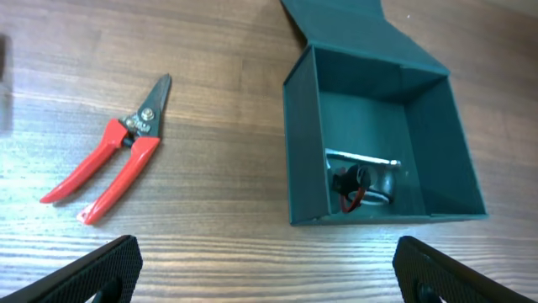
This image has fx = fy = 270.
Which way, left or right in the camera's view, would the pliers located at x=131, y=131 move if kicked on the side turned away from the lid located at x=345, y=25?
Right
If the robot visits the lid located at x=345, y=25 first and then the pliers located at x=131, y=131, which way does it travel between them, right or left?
Left
